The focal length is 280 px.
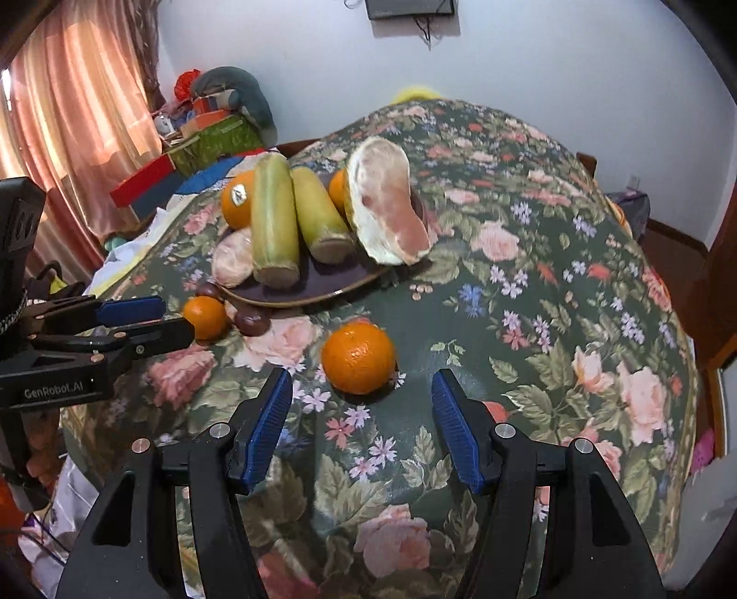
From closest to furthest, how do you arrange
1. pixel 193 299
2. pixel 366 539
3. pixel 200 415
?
pixel 366 539 → pixel 200 415 → pixel 193 299

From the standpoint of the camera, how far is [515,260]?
0.191 metres

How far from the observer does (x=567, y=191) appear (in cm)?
25.7

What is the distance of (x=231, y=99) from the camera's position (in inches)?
46.46

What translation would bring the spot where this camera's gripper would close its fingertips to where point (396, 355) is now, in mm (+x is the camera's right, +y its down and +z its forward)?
(19, -9, 27)

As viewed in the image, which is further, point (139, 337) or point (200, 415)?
point (200, 415)

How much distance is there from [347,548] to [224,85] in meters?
1.877

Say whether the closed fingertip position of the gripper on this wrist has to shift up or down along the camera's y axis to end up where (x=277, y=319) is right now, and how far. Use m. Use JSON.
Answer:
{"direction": "up", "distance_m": 0.027}

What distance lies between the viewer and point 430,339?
0.158 metres

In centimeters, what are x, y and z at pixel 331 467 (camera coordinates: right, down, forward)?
(-1.3, 7.6, 11.8)

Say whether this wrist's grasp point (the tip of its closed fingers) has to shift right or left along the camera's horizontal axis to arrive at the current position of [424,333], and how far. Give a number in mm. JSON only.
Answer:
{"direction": "right", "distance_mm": 36}

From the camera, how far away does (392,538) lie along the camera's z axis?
0.301 ft

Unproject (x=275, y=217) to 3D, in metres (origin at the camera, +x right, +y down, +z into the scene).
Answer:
(-0.060, -0.063, 0.191)

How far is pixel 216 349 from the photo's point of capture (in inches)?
7.00

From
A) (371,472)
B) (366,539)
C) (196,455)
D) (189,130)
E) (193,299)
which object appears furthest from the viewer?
(189,130)

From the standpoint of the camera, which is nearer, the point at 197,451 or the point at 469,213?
the point at 197,451

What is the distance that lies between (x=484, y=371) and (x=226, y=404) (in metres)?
0.146

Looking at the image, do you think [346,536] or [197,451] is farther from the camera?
[346,536]

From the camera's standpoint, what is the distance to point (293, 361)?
0.540 ft

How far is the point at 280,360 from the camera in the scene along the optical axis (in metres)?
0.166

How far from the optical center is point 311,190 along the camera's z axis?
224 millimetres

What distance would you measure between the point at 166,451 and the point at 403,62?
5.101 feet

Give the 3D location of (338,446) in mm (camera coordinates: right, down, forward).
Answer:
(-10, 68, 125)

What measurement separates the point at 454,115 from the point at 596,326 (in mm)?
517

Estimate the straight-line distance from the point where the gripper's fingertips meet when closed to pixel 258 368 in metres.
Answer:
0.070

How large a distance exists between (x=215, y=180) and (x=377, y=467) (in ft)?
3.539

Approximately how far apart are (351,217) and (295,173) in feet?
0.349
